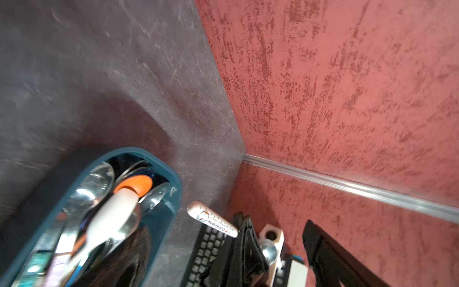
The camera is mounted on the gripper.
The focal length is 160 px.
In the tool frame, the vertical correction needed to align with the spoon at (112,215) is 3 inches down.
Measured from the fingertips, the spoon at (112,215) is 7 inches away.
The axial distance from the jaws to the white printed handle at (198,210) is 2 inches.
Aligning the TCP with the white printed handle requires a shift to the left.
